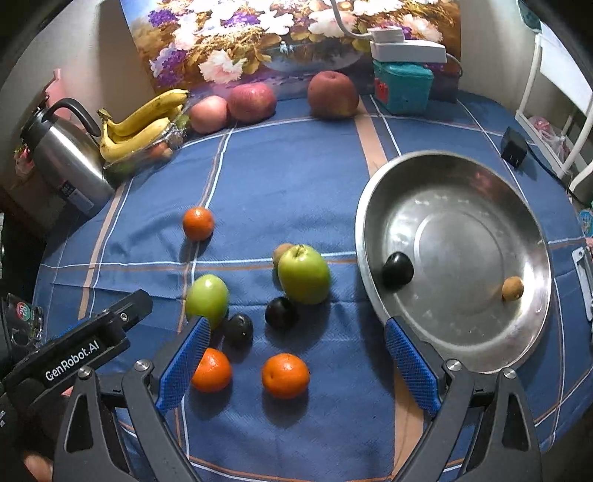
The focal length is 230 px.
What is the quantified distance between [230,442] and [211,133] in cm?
42.9

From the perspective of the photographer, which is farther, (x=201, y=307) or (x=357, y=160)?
(x=357, y=160)

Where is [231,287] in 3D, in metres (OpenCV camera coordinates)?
(-0.061, 0.031, 0.210)

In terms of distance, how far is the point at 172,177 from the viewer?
302 mm

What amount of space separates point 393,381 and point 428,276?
0.099 m

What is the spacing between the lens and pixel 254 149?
0.944ft

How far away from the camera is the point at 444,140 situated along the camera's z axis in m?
0.246

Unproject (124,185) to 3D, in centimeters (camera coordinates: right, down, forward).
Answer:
(-32.9, -13.4, 33.3)

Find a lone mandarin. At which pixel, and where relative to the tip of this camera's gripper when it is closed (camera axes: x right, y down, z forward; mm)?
(198,223), offset (-101, -69, 88)

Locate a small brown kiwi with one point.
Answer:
[513,289]

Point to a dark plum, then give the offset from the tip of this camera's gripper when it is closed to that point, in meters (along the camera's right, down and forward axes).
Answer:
(398, 270), offset (0.082, -0.024, 0.042)

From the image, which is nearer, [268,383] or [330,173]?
[268,383]

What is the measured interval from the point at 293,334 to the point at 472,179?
0.857 ft

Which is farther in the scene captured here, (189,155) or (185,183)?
(189,155)

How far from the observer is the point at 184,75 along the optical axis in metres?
0.285

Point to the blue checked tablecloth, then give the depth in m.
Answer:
[297, 177], 0.250 m

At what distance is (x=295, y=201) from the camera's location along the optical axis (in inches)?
9.28

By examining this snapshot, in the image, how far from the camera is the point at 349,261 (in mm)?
199

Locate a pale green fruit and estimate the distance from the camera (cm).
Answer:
[206,299], 17.5 cm

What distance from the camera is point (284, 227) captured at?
22.6cm

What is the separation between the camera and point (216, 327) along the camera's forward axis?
184 millimetres

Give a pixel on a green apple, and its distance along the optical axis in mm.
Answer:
[304, 273], 161 mm

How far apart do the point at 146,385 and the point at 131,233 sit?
29.4 cm
